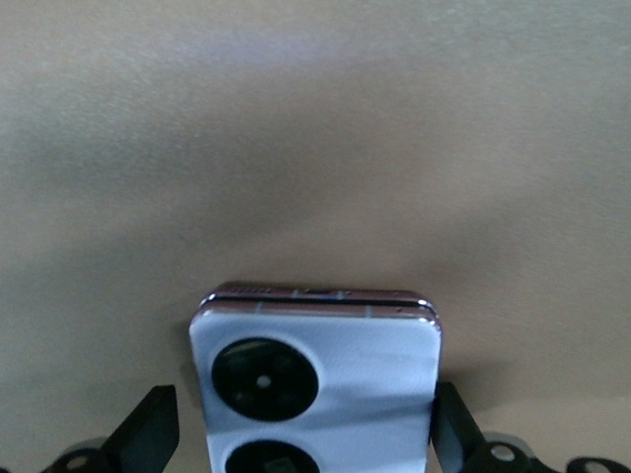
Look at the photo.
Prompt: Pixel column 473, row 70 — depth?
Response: 0.106 metres.

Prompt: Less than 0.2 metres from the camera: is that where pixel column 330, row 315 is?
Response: Yes.

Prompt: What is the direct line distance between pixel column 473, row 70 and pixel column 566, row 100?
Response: 0.025 metres.

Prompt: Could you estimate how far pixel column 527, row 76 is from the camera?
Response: 0.105 metres.

